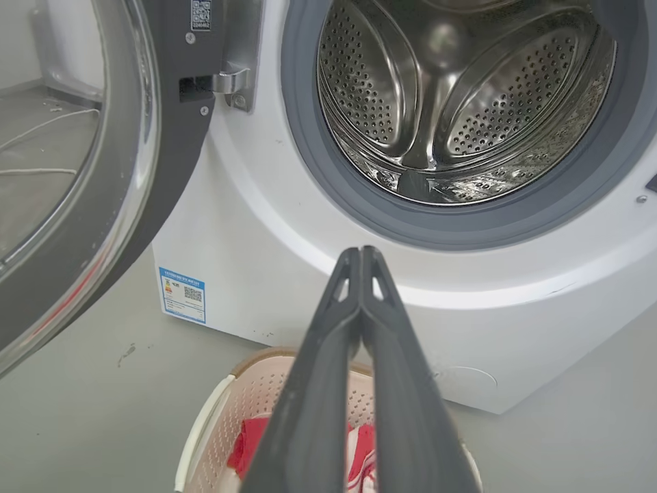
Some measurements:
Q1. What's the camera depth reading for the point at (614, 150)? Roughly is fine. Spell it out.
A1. twenty-eight centimetres

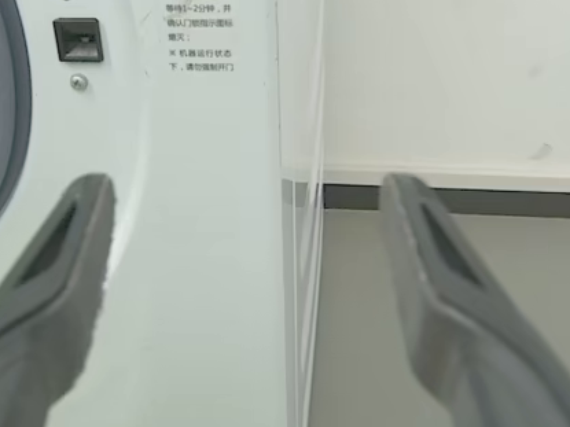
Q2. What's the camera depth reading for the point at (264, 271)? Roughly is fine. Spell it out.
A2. thirty-seven centimetres

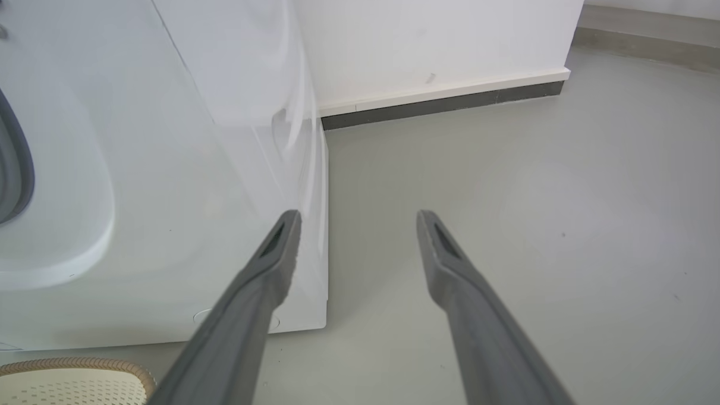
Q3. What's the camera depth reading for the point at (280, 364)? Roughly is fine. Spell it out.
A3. forty-four centimetres

